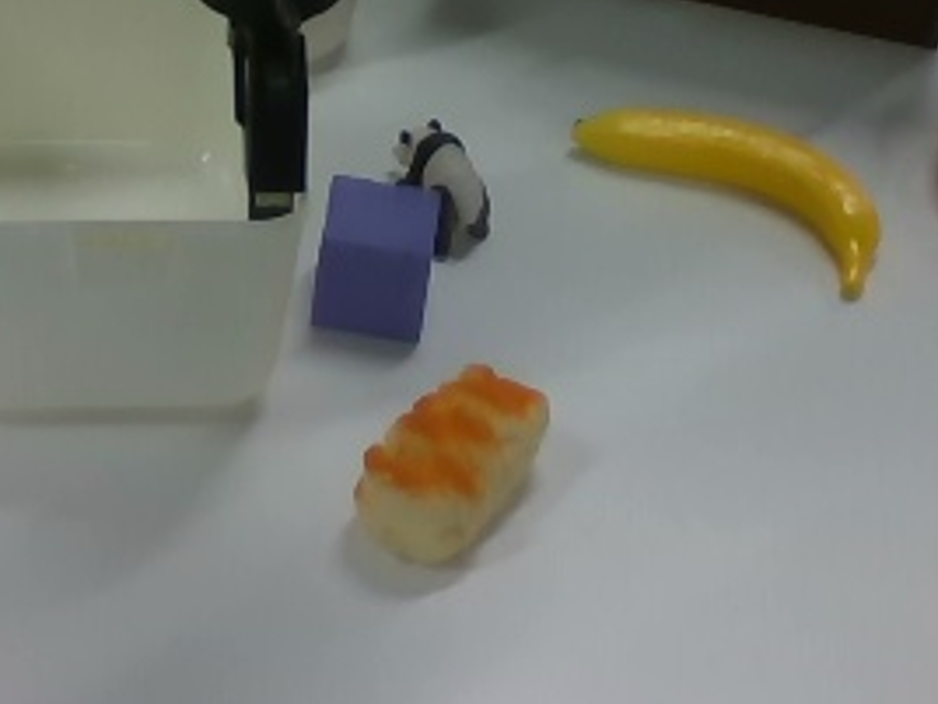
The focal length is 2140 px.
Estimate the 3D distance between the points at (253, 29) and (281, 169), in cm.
6.7
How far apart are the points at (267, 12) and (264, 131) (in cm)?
5.4
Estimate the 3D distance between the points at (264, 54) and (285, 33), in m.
0.016
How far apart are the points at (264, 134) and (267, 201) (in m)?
0.053
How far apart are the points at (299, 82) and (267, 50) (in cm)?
2.9
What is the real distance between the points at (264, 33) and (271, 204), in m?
0.088
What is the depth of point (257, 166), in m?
0.971
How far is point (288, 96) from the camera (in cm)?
95.6
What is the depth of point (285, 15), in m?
0.967
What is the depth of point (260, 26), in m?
0.970
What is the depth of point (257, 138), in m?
0.964
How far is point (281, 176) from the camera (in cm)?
97.8
